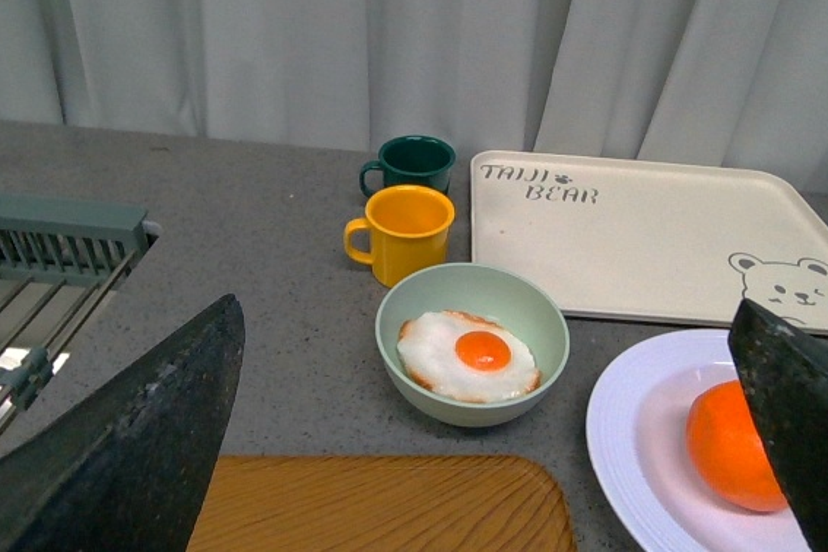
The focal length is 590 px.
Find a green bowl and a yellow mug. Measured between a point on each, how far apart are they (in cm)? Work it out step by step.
Green bowl: pixel (498, 295), depth ≈ 46.3 cm
Yellow mug: pixel (408, 219), depth ≈ 54.1 cm
Difference across the image ≈ 9.5 cm
Depth difference = 54.1 − 46.3 = 7.8 cm
Total distance = √(difference across the image² + depth difference²) = √(9.5² + 7.8²) = 12.3 cm
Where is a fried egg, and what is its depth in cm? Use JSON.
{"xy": [460, 355], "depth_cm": 42.7}
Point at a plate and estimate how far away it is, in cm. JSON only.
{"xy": [644, 392], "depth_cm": 41.1}
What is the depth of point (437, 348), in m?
0.43
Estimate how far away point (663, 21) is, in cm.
63.2
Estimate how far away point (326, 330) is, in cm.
47.7
